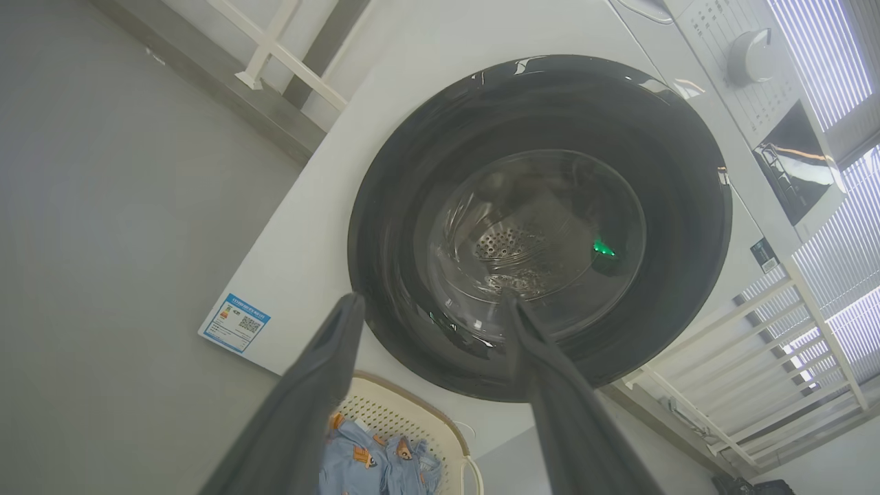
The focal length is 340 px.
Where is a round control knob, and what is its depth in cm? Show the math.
Pixel: (753, 56)
Opposite edges: (745, 32), (754, 82)
Size in pixels = √((754 - 745)² + (82 - 32)²) = 51 px
Real size ≈ 5.1 cm
Distance = focal length · real size / size in pixels = 340 · 5.1 / 51 = 34.0 cm
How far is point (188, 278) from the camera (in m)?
0.587
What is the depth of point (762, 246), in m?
0.444
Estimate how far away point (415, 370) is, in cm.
49.6
